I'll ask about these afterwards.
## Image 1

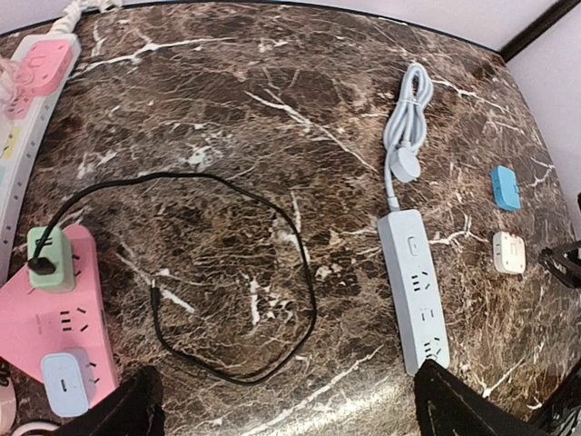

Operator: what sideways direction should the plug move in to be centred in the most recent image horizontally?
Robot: right
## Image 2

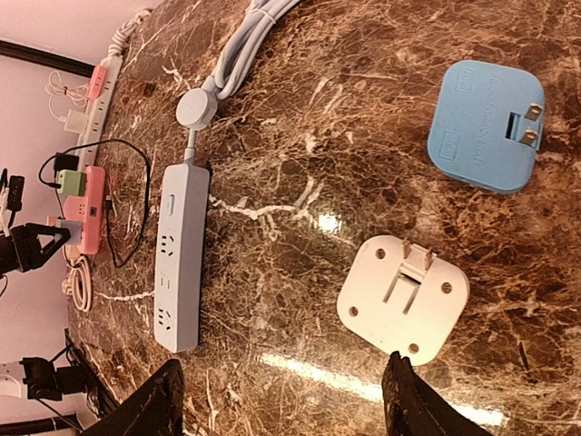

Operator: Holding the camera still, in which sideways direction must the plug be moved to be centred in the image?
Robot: left
